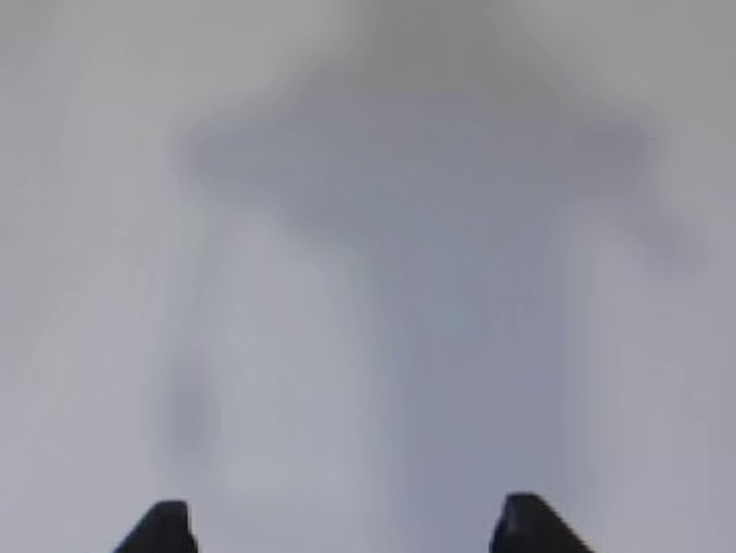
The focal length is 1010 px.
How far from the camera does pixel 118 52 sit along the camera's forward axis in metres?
0.388

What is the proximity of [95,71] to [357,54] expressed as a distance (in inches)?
3.93

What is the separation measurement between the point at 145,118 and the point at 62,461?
132 mm

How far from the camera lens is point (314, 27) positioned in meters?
0.391

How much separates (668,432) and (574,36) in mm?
155

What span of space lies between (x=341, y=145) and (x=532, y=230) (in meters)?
0.080

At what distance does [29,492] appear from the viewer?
370 mm

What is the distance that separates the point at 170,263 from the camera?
0.380 metres

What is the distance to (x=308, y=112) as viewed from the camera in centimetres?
38.8

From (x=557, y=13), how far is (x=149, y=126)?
0.532ft

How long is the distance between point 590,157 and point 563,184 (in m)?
0.015

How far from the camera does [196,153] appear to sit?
0.385 meters

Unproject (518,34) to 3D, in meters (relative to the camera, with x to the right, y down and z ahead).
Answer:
(0.058, -0.093, 0.394)

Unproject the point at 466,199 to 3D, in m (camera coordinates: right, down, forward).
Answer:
(0.038, -0.029, 0.387)

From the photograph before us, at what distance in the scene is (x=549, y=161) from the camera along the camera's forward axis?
0.389 m

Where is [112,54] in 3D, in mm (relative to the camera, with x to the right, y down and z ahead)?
(-97, -84, 387)

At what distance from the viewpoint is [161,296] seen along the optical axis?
37.9 centimetres

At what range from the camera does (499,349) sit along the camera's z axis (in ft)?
1.251
